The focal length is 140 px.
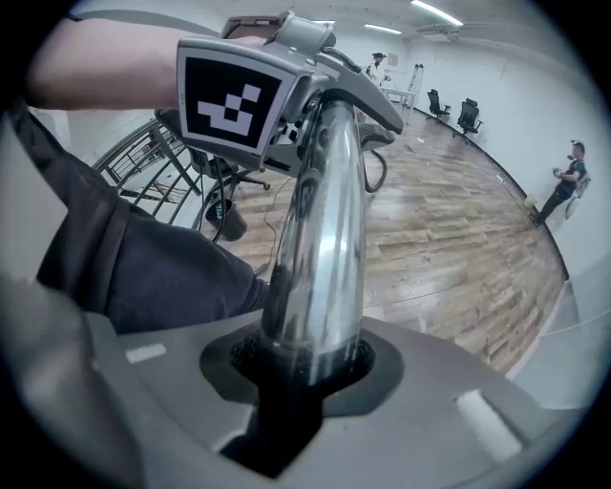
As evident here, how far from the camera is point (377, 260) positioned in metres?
0.887

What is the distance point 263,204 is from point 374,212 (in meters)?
0.960

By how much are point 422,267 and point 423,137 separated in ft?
9.515

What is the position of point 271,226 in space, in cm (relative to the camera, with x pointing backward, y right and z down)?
(-111.1, -25.8, -10.0)

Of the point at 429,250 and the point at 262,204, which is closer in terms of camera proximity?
the point at 429,250

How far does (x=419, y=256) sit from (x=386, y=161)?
4.079ft

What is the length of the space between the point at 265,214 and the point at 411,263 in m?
1.170

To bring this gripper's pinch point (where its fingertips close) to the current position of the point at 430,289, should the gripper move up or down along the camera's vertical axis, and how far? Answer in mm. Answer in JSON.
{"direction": "down", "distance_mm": 271}

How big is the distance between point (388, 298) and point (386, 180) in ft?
3.743

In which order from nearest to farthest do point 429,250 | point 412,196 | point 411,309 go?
point 411,309
point 429,250
point 412,196

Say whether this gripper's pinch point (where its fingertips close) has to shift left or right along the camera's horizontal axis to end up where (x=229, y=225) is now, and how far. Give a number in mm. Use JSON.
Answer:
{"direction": "left", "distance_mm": 551}

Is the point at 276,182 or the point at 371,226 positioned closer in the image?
the point at 371,226

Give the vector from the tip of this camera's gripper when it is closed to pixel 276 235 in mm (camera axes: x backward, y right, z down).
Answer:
(-954, -202, -84)

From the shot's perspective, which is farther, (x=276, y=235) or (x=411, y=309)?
(x=276, y=235)

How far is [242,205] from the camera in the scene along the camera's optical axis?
128.5cm

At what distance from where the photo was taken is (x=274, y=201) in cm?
126.4

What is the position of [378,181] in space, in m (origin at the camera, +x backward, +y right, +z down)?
(-1.294, 0.735, -0.574)

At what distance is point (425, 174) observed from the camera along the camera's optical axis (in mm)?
1340

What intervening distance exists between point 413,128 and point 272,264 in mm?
3895

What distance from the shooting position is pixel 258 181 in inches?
51.10

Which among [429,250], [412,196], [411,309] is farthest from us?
[412,196]

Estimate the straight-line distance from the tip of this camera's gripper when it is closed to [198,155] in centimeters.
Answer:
132.1

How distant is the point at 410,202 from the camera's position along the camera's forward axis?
3.684ft

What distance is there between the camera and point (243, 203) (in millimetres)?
1296

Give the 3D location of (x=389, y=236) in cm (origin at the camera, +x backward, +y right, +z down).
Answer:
(-96.9, 62.4, -2.3)

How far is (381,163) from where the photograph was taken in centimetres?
147.4

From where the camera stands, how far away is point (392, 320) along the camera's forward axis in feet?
2.245
